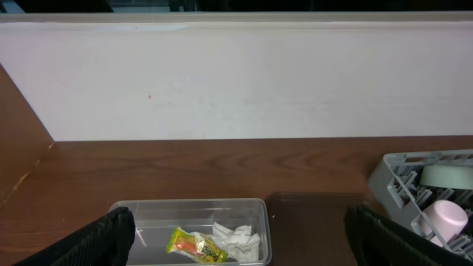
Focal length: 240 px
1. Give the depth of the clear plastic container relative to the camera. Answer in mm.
563
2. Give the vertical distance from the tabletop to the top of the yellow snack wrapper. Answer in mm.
44
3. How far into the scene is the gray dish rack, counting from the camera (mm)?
572
